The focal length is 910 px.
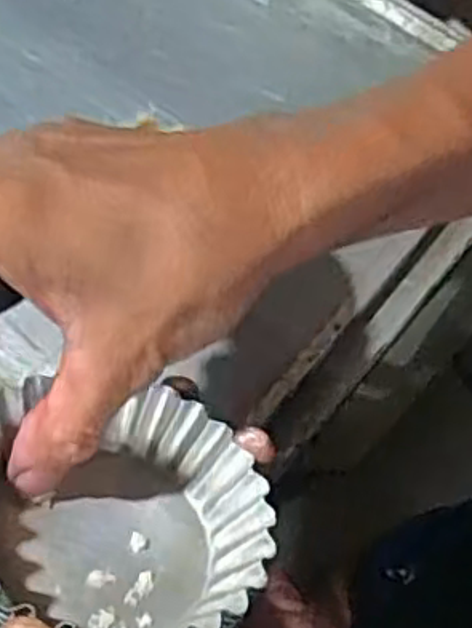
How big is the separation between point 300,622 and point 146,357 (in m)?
0.109

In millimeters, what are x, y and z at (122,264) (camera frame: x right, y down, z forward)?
(-33, -14, 262)

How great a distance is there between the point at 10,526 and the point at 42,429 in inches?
1.38

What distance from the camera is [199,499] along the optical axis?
30.8 cm

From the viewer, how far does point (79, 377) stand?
0.272 m

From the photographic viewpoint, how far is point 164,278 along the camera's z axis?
0.869 feet

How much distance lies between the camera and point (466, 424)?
136.7 centimetres

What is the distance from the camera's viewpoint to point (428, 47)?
565mm

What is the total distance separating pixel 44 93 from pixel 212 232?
289 millimetres

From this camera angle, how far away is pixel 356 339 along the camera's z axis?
1.522 ft

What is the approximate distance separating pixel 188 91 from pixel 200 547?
1.024 feet

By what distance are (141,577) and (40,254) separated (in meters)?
0.106

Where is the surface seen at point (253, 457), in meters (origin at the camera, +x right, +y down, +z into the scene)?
(0.006, 0.047, 0.297)

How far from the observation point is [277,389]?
0.448m

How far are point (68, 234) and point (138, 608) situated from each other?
4.54 inches

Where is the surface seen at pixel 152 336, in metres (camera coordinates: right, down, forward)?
(-0.025, 0.007, 0.269)

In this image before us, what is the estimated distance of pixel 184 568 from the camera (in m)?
0.289

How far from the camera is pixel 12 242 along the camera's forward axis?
26.1 centimetres
